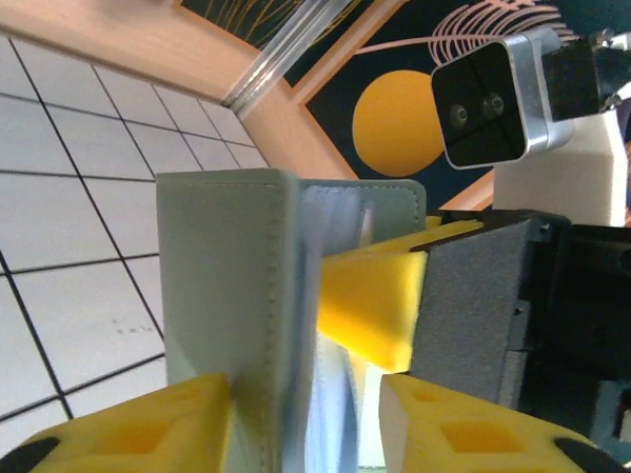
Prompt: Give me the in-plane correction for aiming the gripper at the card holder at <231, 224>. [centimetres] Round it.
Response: Left by 2 centimetres, up by 4 centimetres

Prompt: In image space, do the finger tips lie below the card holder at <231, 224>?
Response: Yes

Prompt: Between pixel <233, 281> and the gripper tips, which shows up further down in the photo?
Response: The gripper tips

